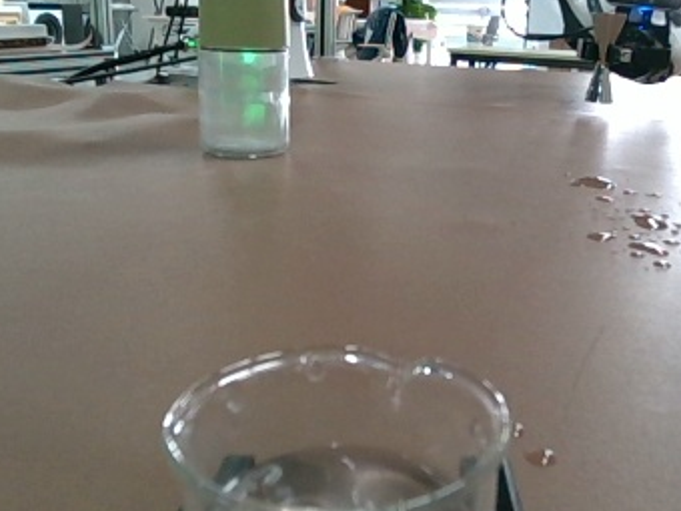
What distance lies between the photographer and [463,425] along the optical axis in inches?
5.71

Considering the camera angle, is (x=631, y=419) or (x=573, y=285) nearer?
(x=631, y=419)

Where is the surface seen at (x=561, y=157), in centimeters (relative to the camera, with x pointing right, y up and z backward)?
(19.2, 8.5, -65.6)

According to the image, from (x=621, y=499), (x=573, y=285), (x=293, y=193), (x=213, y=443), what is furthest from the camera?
(x=293, y=193)

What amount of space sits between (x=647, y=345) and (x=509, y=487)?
165 mm

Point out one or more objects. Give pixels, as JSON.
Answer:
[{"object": "tiny clear glass tumbler", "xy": [339, 507]}]

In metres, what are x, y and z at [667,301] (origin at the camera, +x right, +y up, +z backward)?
(0.143, -0.020, -0.328)

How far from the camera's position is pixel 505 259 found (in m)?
0.382

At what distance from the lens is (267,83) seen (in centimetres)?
61.4

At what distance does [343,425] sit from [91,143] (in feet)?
1.854

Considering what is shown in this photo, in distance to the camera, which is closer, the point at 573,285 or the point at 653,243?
the point at 573,285

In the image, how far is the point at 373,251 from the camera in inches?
15.37

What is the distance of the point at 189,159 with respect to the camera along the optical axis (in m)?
0.610

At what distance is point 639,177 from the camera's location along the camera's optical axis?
578 mm

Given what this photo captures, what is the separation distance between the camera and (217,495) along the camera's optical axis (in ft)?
0.389

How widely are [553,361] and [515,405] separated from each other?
0.038 m

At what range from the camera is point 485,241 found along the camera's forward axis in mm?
412

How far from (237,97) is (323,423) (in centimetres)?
49.0
